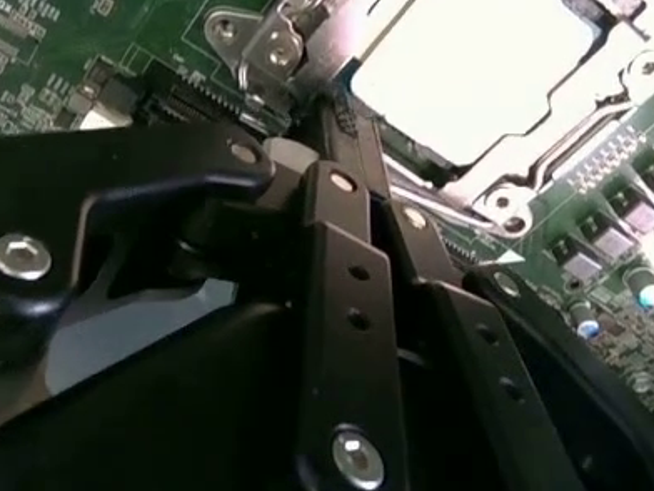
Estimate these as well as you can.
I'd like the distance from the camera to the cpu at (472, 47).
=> 14.5 cm.
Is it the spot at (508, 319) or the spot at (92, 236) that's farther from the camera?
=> The spot at (508, 319).
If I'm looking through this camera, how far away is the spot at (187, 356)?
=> 8.0 cm.
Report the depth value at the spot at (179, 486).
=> 6.6 cm.
